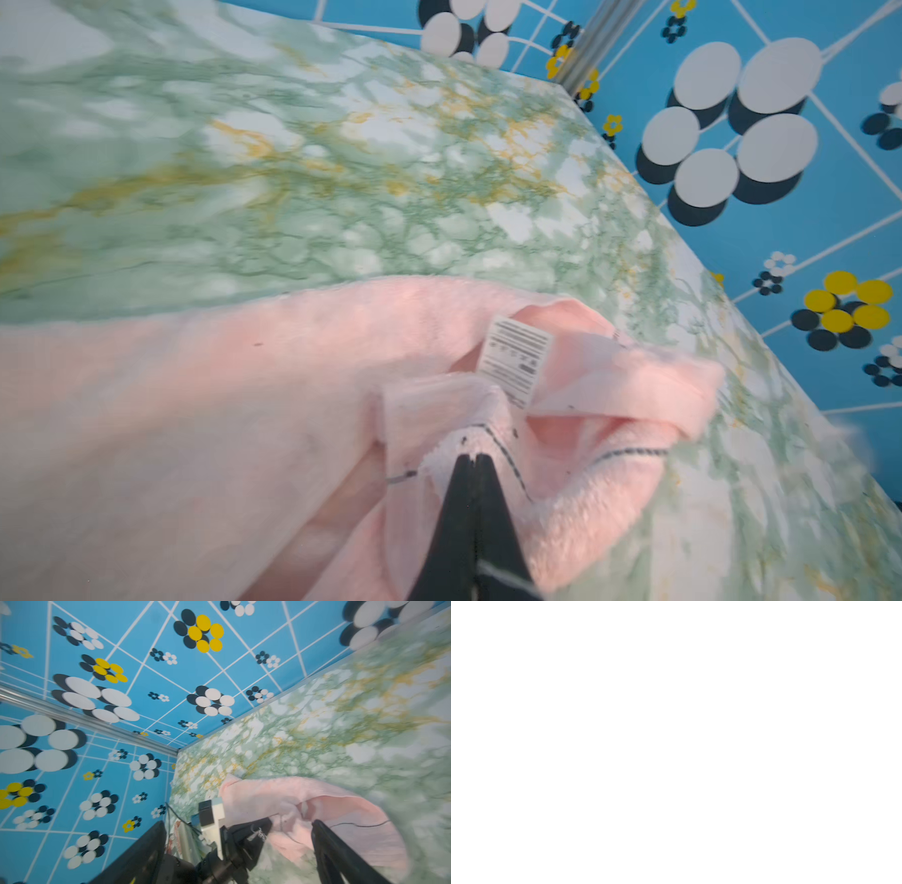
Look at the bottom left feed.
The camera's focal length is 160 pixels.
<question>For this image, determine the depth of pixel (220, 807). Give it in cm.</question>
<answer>That's 27.3 cm.</answer>
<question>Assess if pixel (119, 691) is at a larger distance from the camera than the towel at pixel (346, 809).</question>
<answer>Yes.</answer>
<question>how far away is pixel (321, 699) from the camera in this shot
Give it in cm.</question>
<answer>Maybe 39.6 cm.</answer>
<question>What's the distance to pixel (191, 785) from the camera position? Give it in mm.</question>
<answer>The depth is 672 mm.</answer>
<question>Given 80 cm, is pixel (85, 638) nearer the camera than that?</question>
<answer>Yes.</answer>
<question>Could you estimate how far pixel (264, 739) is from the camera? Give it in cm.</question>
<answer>Somewhere near 47.7 cm.</answer>
